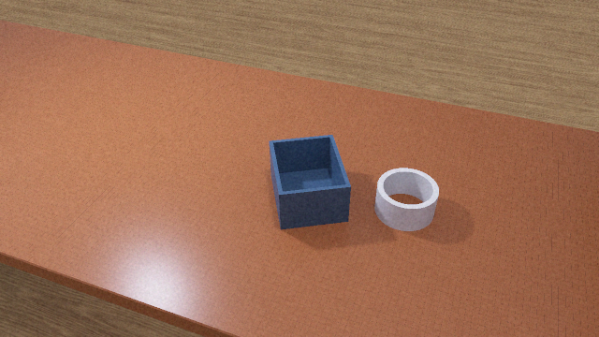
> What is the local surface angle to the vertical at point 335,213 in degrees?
0 deg
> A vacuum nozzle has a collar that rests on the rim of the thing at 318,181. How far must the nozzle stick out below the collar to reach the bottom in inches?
3 in
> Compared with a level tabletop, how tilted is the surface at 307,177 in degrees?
0 deg
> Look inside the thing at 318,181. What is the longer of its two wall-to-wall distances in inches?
5 in
